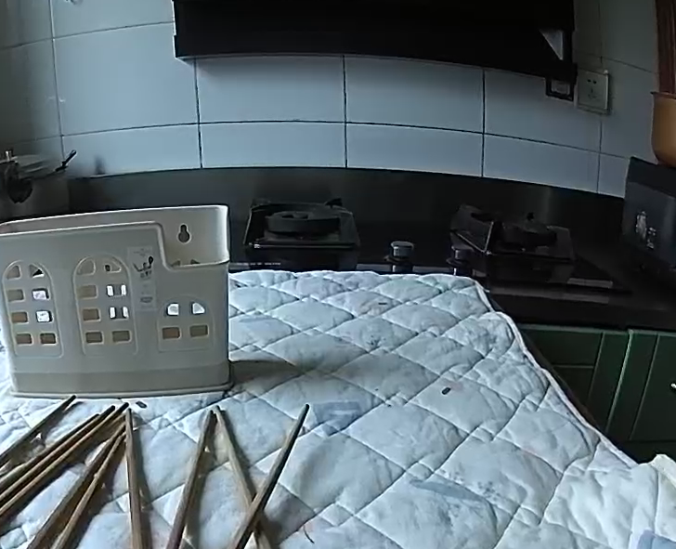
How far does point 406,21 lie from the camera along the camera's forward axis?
116.2cm

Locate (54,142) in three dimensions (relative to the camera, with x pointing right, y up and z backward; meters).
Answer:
(-0.639, 0.342, -1.217)

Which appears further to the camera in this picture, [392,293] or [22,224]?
[392,293]

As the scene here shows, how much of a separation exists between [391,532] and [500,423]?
16.4cm

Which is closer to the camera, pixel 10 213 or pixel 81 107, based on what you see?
pixel 10 213

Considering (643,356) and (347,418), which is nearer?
(347,418)

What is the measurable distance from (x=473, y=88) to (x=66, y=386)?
115.0 cm

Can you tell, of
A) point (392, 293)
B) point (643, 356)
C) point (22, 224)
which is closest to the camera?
point (22, 224)

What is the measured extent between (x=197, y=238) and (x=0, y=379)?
0.733ft

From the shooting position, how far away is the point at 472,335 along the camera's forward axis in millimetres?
597

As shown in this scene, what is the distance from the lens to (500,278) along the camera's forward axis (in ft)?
3.08

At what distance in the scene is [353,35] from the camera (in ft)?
3.83

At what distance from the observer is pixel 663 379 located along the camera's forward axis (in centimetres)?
90.8

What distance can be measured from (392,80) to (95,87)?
66.7cm

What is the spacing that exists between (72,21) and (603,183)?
1315mm

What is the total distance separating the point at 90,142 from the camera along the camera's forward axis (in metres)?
1.23

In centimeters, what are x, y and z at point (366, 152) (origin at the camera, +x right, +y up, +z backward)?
(7.3, 28.0, -130.4)

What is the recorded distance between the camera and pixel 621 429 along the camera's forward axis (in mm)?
931

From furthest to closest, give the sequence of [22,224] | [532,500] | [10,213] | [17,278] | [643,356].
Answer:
1. [10,213]
2. [643,356]
3. [22,224]
4. [17,278]
5. [532,500]

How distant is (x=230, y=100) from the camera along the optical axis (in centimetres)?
124.4

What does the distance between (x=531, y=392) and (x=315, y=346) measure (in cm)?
21.0

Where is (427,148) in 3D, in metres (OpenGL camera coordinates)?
(0.216, 0.297, -1.312)

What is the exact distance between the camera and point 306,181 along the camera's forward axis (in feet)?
4.21
